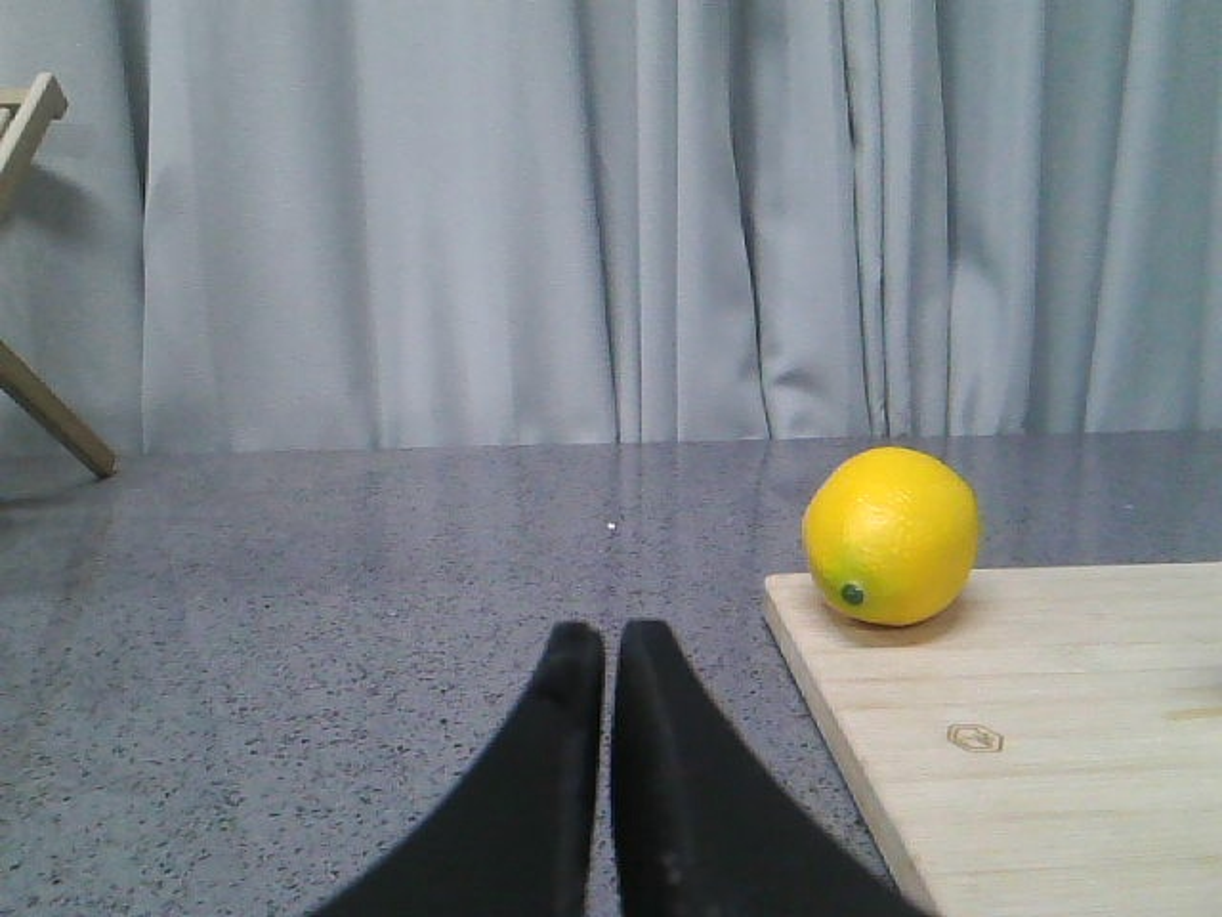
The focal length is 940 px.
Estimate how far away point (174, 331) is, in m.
0.731
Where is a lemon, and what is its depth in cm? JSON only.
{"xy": [892, 516], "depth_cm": 36.0}
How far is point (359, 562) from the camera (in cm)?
51.8
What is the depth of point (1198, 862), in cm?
24.5
